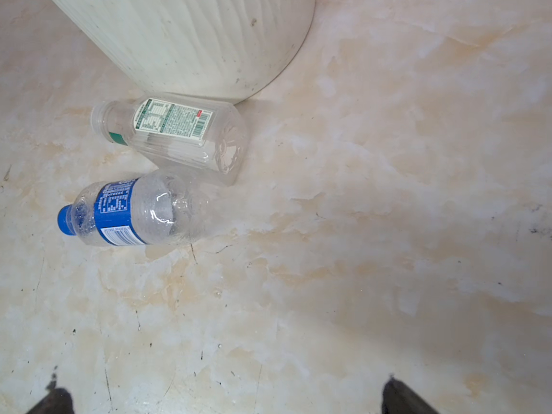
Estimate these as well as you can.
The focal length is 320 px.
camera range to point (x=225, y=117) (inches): 10.2
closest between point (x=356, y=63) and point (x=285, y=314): point (x=285, y=314)
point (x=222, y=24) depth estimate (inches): 9.6
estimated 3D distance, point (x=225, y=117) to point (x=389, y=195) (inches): 5.6
